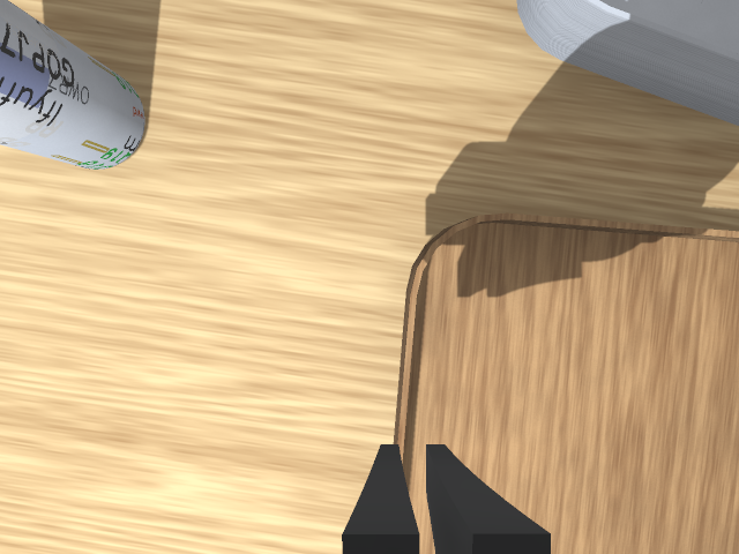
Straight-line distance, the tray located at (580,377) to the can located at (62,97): 279 millimeters.
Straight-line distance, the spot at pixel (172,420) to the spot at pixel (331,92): 202 millimeters.
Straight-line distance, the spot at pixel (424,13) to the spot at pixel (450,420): 220 millimeters.
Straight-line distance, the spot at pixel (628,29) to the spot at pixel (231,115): 196 millimeters.
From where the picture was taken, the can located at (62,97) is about 197 millimeters away.
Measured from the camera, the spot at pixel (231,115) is 267 millimeters away.
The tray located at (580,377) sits 269 millimeters from the camera.
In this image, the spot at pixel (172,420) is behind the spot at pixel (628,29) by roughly 61 millimeters.
